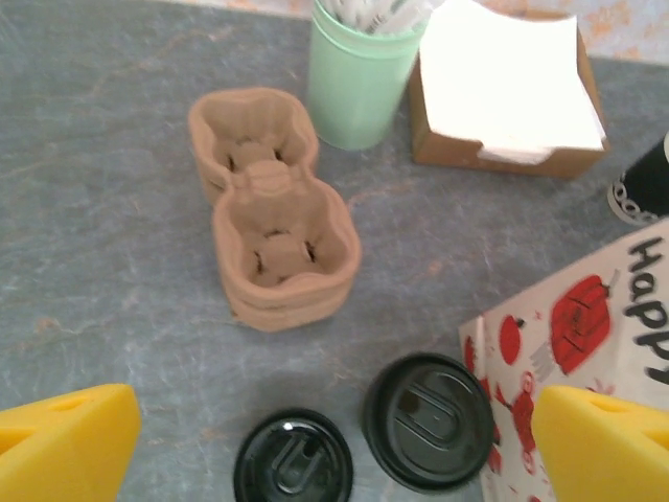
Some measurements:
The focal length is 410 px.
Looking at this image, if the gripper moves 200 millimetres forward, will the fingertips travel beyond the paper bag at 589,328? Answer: Yes
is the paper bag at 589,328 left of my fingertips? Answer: No
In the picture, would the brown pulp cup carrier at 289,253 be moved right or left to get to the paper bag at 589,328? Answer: Right
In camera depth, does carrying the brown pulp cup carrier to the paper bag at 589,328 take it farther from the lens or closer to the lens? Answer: Closer
